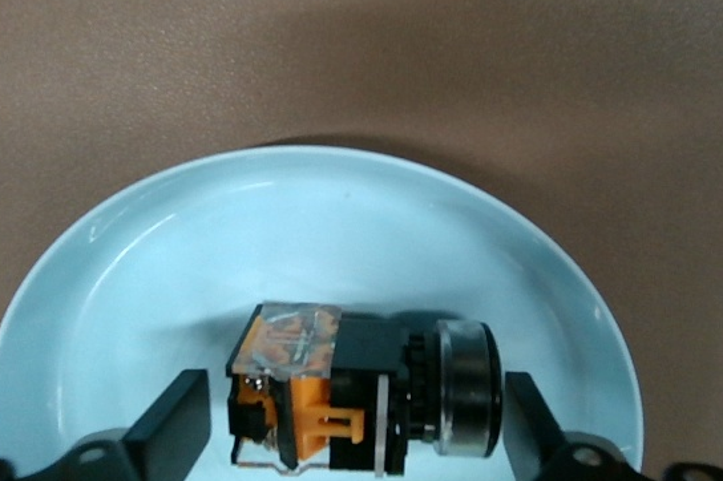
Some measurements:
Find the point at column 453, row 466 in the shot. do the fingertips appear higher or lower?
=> Higher.
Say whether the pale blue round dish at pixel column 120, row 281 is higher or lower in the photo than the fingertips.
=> Higher.
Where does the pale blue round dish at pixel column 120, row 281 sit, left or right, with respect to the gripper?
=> Left.
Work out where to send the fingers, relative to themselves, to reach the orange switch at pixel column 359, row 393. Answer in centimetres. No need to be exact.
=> 0 cm to the right, 2 cm up and 4 cm back.
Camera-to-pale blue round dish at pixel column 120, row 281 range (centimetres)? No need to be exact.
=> 15 cm.
